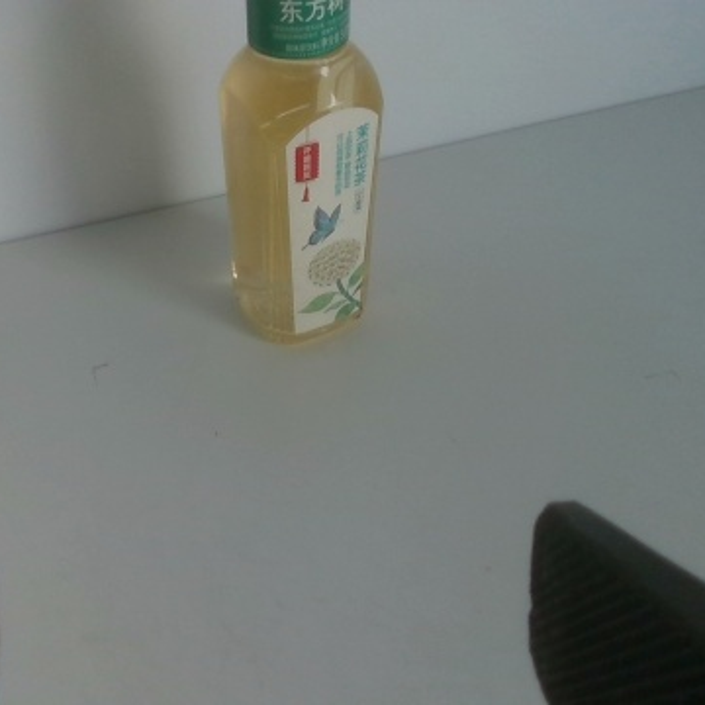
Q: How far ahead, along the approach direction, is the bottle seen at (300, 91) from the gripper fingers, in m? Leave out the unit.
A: 0.259
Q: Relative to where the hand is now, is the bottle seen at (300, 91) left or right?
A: right
